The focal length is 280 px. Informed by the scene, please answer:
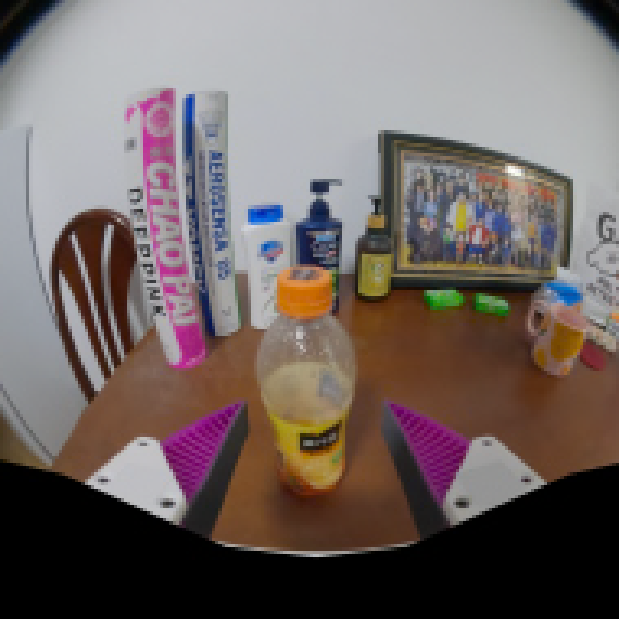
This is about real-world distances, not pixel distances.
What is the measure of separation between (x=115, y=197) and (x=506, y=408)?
97.6cm

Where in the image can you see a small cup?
(561,330)

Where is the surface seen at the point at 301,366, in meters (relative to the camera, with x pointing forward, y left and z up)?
(0.159, 0.005, -0.032)

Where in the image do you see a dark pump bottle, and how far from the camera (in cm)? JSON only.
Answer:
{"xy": [320, 229], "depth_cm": 45.0}

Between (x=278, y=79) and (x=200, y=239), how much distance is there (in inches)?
17.69

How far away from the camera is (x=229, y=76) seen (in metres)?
0.484

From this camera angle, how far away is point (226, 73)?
0.479 meters

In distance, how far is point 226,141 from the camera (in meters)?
0.340

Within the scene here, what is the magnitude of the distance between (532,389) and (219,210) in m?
0.541

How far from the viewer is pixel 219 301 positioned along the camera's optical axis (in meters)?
0.444

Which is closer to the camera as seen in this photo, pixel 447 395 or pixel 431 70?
pixel 447 395

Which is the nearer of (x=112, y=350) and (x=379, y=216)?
(x=379, y=216)

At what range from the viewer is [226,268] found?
425 mm

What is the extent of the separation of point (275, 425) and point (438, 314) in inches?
17.70

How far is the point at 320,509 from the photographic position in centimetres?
22.2

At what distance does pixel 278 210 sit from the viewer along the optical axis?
415 millimetres

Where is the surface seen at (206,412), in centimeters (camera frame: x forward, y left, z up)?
(33.3, 13.2, -13.3)

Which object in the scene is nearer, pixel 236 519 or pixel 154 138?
pixel 236 519

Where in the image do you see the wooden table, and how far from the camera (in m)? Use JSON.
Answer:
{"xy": [474, 376], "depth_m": 0.368}

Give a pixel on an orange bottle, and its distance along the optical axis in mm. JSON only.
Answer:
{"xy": [307, 392], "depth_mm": 160}

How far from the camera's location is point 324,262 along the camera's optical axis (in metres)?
0.476
